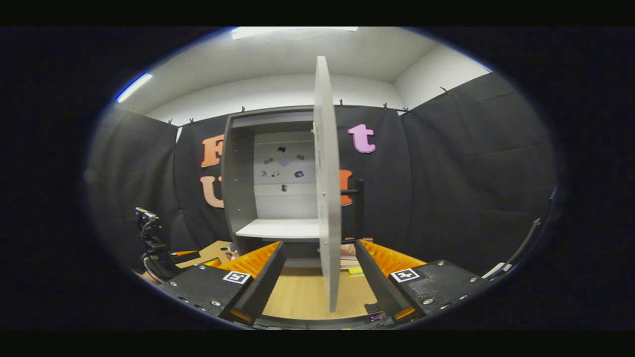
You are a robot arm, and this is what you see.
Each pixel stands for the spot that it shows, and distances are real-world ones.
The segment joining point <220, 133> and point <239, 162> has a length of 0.40 metres.
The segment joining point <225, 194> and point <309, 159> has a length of 0.28 metres.
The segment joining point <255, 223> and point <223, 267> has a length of 0.37 metres.
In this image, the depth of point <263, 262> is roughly 0.10 metres.
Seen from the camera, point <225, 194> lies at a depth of 0.33 metres.
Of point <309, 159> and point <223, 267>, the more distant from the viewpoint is point <309, 159>.
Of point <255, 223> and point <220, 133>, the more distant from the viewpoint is point <220, 133>.
